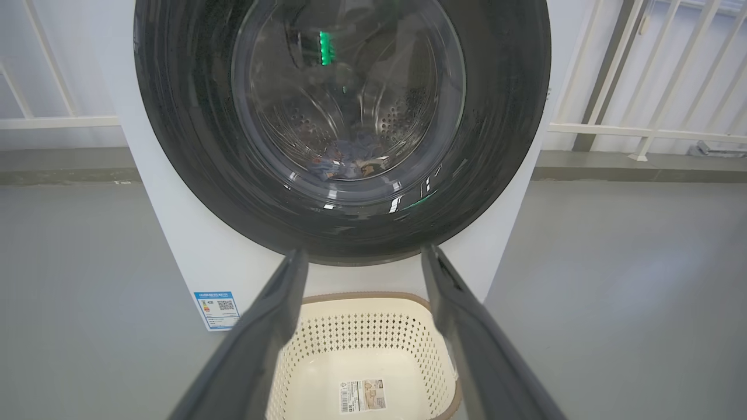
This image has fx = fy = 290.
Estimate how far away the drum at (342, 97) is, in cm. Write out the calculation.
Actual span ≈ 28.9 cm
Edges: (236, 99), (462, 95)
Span in the image = √((462 - 236)² + (99 - 95)²) = 226 px
Depth = focal length · actual span / span in the image = 290 · 28.9 / 226 = 37.1 cm
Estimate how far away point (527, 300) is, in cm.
68.2
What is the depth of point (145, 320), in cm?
58.7
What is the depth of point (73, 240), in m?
0.76
